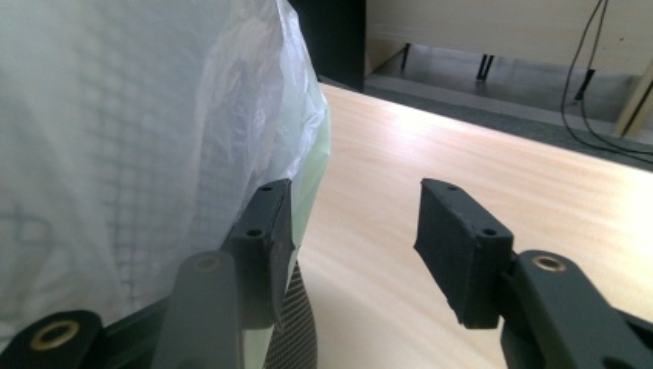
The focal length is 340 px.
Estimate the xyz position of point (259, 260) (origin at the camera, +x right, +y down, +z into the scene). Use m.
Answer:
(-0.015, 0.017, 0.074)

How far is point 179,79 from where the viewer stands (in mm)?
84

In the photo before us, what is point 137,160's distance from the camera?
7.9 cm

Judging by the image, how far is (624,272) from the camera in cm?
23.6

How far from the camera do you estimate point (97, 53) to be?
6.8 centimetres

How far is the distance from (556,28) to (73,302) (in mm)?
1525

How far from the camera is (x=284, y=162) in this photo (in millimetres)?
126

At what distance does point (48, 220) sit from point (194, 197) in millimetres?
32

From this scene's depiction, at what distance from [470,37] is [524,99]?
0.403m

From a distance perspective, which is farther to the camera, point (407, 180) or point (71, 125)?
point (407, 180)

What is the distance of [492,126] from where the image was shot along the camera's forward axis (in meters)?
1.422

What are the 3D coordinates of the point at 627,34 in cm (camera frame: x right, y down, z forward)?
(97.4, -48.3, 107.7)

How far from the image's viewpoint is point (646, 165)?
114.1 cm

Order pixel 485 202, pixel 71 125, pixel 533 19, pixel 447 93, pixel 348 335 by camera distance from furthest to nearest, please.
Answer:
1. pixel 447 93
2. pixel 533 19
3. pixel 485 202
4. pixel 348 335
5. pixel 71 125

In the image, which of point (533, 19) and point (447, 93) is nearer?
point (533, 19)

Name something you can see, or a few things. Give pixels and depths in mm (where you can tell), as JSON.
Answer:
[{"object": "liner", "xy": [254, 139], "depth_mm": 110}, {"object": "dark mesh wall", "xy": [298, 329]}]

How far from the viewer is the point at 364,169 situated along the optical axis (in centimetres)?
35.7
